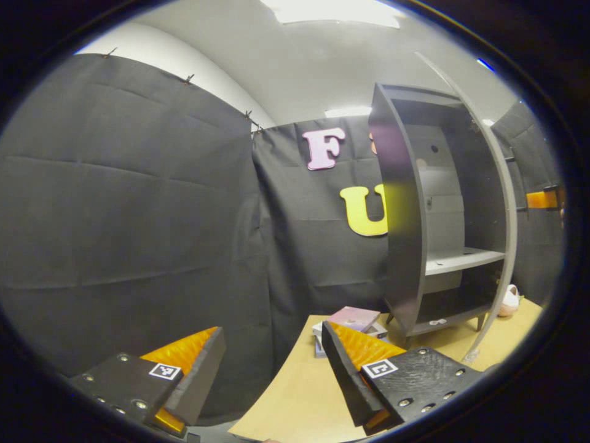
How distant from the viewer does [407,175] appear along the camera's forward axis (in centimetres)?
51.0

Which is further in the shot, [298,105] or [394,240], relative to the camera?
[298,105]

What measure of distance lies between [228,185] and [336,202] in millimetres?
663

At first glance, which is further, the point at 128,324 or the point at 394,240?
the point at 394,240

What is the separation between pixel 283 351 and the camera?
111.4 centimetres

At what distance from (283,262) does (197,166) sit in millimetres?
800

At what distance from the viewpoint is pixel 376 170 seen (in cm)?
121.3

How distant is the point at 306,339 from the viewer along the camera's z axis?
0.695 m

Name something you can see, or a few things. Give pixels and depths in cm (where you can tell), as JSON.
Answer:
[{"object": "wooden table", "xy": [299, 393]}, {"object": "dark cabinet", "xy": [404, 210], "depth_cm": 58.7}]

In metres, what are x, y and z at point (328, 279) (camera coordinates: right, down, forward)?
(0.207, 0.390, 1.115)

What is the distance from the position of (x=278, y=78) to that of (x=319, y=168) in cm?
202.9

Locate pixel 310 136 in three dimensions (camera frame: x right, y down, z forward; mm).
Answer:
(130, -715, 1348)

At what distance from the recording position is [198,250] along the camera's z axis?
746mm

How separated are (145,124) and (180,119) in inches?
8.86

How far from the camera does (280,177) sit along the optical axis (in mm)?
1292

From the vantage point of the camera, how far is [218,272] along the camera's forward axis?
0.830 meters

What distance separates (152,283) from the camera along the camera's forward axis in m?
0.505

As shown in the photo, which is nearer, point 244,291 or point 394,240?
point 394,240
